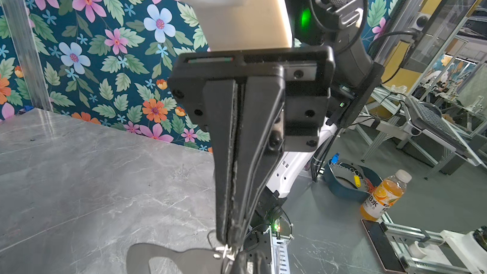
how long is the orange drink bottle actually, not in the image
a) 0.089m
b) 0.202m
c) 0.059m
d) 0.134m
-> b
